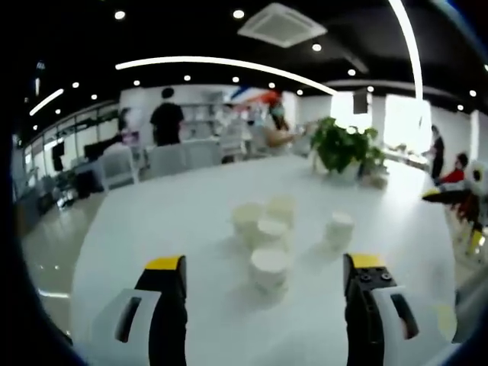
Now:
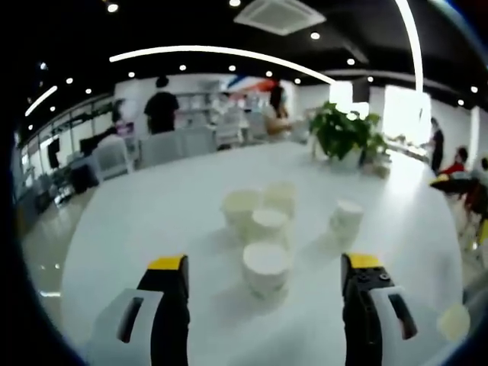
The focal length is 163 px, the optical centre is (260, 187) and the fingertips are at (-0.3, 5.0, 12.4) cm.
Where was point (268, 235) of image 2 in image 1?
[270, 242]
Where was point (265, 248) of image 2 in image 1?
[268, 254]
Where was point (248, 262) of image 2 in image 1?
[254, 266]
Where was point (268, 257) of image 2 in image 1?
[271, 261]
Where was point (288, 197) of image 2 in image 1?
[289, 210]
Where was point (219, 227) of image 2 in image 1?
[227, 236]
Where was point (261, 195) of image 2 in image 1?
[264, 208]
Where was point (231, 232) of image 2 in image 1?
[239, 240]
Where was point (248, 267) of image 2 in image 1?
[255, 270]
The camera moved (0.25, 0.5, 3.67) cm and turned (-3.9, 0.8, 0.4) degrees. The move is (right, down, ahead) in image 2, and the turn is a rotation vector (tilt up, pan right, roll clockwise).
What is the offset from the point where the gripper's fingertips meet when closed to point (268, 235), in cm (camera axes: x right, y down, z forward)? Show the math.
In image 1: (270, 242)
Lens distortion: small
Without the rotation = (270, 242) rotated by (3.9, -0.8, -0.4) degrees = (268, 230)
Disparity in y = 230 - 235 = -5 px, too small to triangulate
Estimated depth ≈ 21.0 cm
Right of the camera ≈ 1.1 cm
Down from the camera ≈ 6.4 cm
Offset = (right, down, depth) - fingertips = (1.1, 6.4, 21.0) - (-0.3, 5.0, 12.4) = (1.4, 1.4, 8.6) cm
Would closing now pinch that exact spot? no
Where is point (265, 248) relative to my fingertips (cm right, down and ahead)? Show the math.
In image 1: (268, 254)
Lens distortion: small
Without the rotation = (268, 254) rotated by (3.9, -0.8, -0.4) degrees = (266, 241)
Disparity in y = 241 - 248 = -7 px, too small to triangulate
Estimated depth ≈ 17.3 cm
Right of the camera ≈ 0.6 cm
Down from the camera ≈ 6.9 cm
Offset = (right, down, depth) - fingertips = (0.6, 6.9, 17.3) - (-0.3, 5.0, 12.4) = (0.9, 1.9, 4.9) cm
Would closing now pinch that exact spot? no
